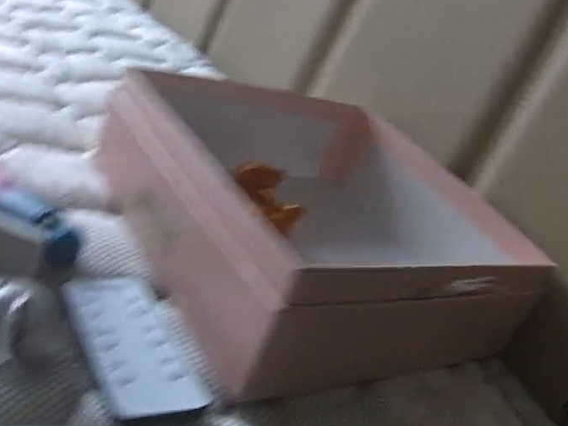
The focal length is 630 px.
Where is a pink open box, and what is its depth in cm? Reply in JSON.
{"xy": [334, 275], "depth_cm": 23.5}
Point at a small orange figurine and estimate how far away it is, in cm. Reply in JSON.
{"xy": [270, 191], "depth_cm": 37.0}
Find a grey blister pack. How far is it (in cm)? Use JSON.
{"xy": [139, 352], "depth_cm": 25.2}
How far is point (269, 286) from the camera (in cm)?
23.6
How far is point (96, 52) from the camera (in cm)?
58.3
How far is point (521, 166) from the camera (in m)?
0.370
